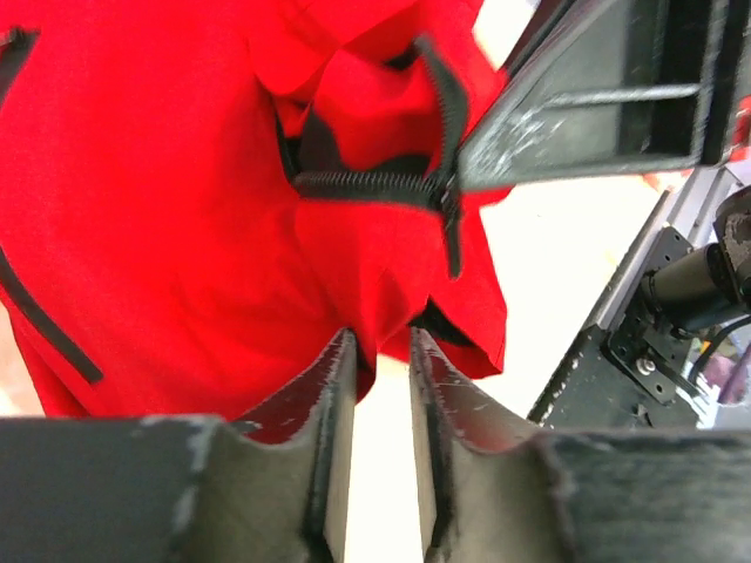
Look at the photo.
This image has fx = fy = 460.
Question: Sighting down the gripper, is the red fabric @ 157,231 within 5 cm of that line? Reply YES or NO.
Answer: NO

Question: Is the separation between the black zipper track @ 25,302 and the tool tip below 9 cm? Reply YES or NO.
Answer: NO

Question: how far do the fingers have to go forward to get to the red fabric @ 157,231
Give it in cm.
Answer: 7.4

